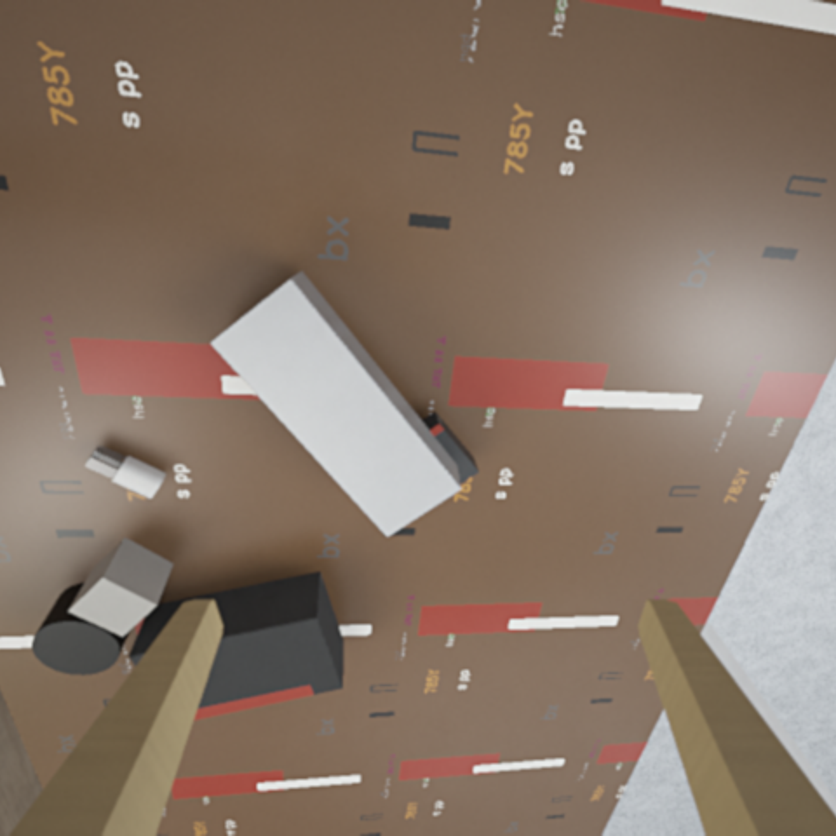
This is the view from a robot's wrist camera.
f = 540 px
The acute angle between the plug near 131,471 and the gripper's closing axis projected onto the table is 39°.
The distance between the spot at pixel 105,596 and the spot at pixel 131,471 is 7.5 cm.
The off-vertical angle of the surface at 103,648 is 90°.
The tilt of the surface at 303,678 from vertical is 90°.
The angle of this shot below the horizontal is 61°.
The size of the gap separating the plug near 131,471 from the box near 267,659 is 8.6 cm.
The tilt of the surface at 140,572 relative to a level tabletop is 90°.
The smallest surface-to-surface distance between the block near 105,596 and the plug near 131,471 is 4.2 cm.
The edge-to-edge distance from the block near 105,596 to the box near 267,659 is 1.1 cm.
